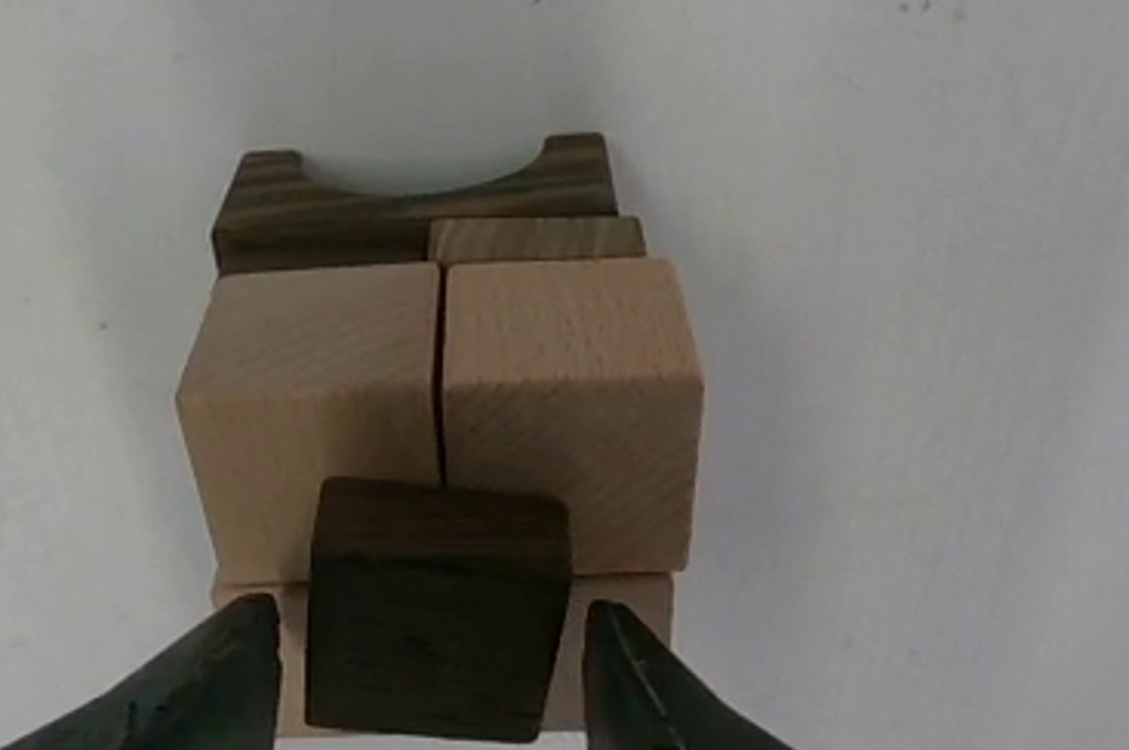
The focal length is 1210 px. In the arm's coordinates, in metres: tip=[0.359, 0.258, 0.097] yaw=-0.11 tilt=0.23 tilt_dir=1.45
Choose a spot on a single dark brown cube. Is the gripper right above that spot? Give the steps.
Single dark brown cube: pixel (438, 610)
Where the gripper would land: (427, 619)
Gap right in the image ≈ 0.002 m
Gap up in the image ≈ 0.006 m
Image right, in the arm's axes = (cos(yaw), sin(yaw)) = (cos(-0.11), sin(-0.11)) = (0.994, -0.110)
Image up, in the arm's axes = (-sin(yaw), cos(yaw)) = (0.110, 0.994)
Move = gap right × image right + gap up × image up = 0.002 × (0.994, -0.110) + 0.006 × (0.110, 0.994) = (0.003, 0.006) m
Target = tip + move = (0.359, 0.258) + (0.003, 0.006) = (0.362, 0.264) m
Distance to move = √(0.003² + 0.006²) = 0.007 m
Lined up (within 0.02 m)? 0.007 < 0.02, so yes
